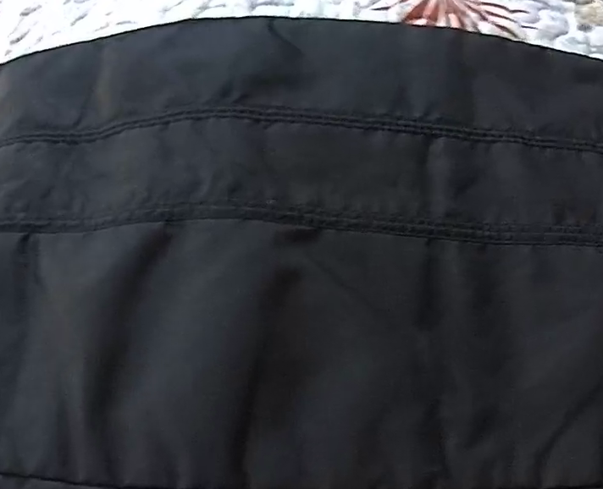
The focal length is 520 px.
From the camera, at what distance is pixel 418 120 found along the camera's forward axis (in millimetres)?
195

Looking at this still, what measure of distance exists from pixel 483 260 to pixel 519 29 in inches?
6.28

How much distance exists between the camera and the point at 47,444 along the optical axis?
147 mm

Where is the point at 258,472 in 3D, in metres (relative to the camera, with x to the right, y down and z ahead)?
(-0.014, 0.065, 0.139)

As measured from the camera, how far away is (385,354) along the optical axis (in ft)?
0.50

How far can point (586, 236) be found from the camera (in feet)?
0.56

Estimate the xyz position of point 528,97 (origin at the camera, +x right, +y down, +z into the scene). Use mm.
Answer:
(94, -68, 204)

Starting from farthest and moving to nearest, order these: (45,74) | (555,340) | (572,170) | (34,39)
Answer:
1. (34,39)
2. (45,74)
3. (572,170)
4. (555,340)

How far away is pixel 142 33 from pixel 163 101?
0.06 m

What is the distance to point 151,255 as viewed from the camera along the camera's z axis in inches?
6.64

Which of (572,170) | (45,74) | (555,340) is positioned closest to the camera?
(555,340)

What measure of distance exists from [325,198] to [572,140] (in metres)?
0.11

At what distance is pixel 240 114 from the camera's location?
0.20m

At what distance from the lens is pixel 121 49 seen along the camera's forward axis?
22.7 centimetres

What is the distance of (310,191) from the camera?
0.18m

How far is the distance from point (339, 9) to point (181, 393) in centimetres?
20.7

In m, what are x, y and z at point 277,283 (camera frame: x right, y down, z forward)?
(-0.007, 0.012, 0.162)

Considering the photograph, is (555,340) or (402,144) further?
(402,144)

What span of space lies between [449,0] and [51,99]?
8.14 inches

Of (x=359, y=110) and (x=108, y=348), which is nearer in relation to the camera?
(x=108, y=348)

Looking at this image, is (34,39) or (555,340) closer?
(555,340)

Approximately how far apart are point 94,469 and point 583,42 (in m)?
0.31

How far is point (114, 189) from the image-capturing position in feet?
0.60
